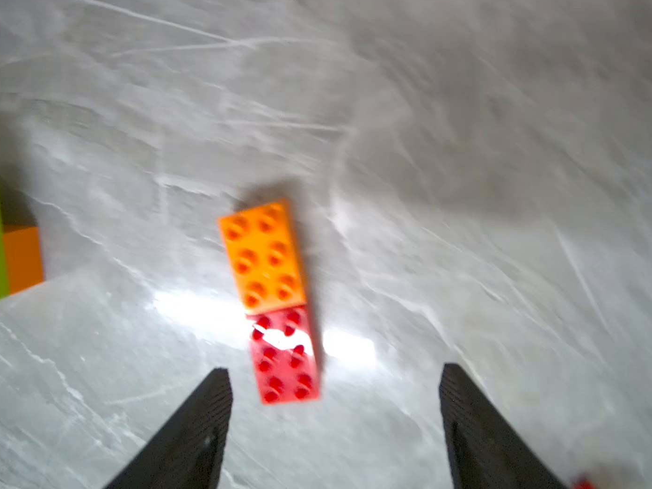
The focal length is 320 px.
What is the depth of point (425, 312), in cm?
17.3
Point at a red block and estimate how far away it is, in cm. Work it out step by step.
Position in the image: (285, 365)
Edge pixels: (275, 310), (291, 401)
Size in pixels = √((291 − 275)² + (401 − 310)²) = 92 px
Actual size ≈ 4.7 cm
Distance = focal length × actual size / size in pixels = 320 × 4.7 / 92 = 16.3 cm
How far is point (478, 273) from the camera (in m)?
0.168
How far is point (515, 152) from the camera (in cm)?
15.8
